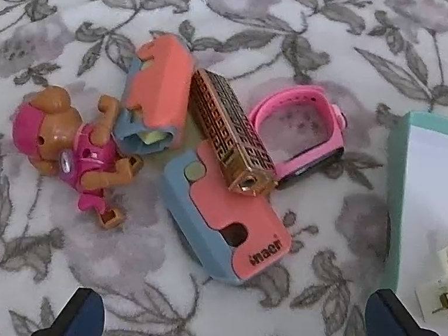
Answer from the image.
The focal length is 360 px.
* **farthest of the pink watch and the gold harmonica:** The pink watch
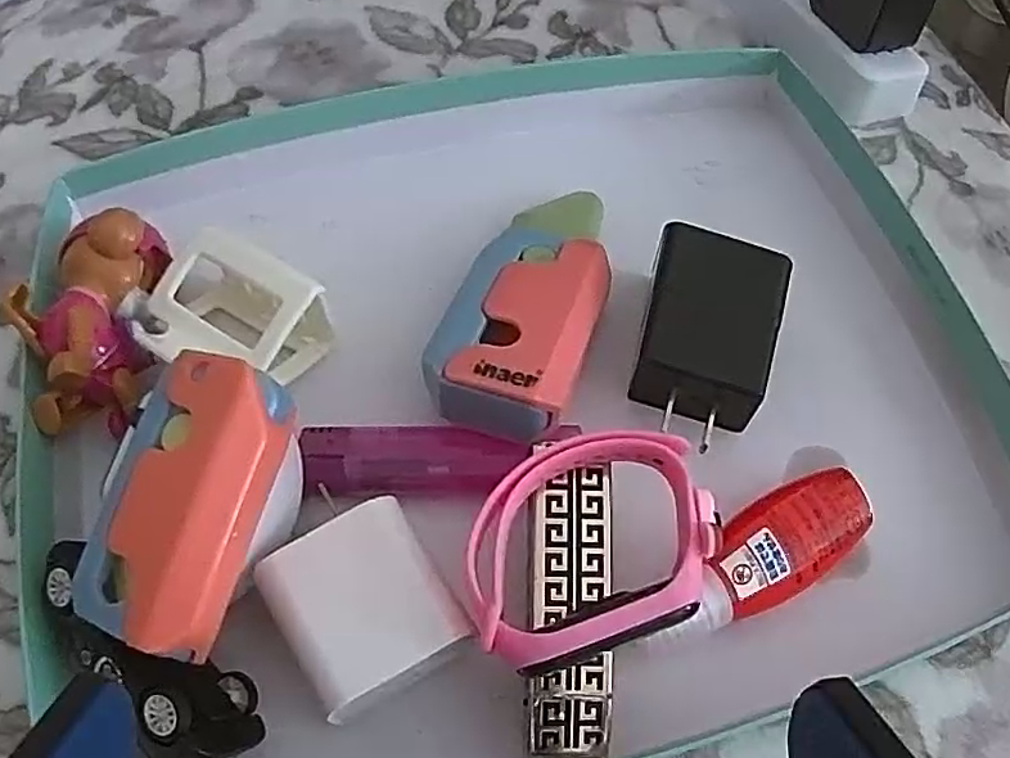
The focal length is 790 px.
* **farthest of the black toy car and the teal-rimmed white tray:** The teal-rimmed white tray
